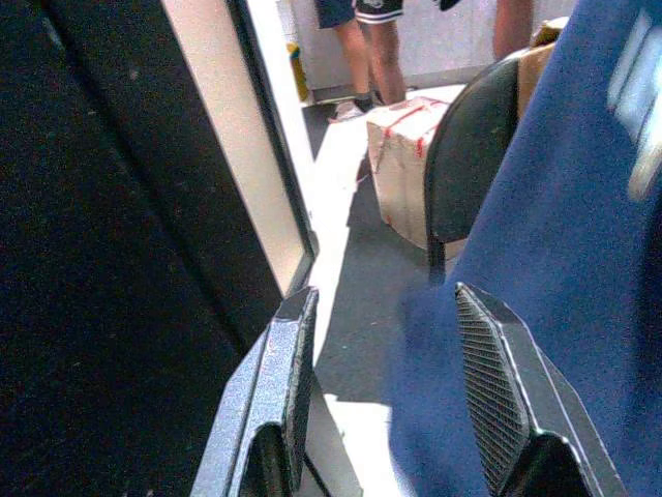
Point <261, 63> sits 94.3 centimetres from the camera.
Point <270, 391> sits 7.3 centimetres from the camera.
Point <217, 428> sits 6.8 centimetres from the camera.
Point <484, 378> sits 8.7 centimetres from the camera.
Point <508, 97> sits 41.6 centimetres from the camera.
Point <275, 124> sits 100.7 centimetres from the camera.
